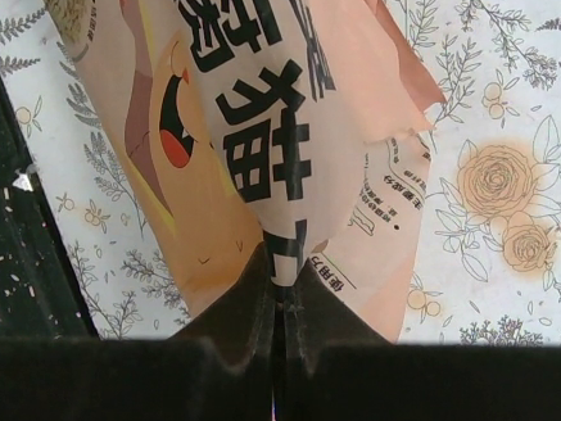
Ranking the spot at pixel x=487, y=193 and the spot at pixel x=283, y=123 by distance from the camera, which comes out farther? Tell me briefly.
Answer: The spot at pixel x=487, y=193 is further away.
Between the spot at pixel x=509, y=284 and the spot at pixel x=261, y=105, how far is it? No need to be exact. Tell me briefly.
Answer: 23 centimetres
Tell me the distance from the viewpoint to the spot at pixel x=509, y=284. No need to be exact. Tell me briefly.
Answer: Approximately 28 centimetres.
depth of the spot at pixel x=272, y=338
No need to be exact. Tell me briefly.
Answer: Depth: 9 centimetres.
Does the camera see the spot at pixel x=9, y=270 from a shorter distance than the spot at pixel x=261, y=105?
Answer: No
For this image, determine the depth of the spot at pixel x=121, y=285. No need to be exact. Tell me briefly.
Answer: Estimated at 28 centimetres.
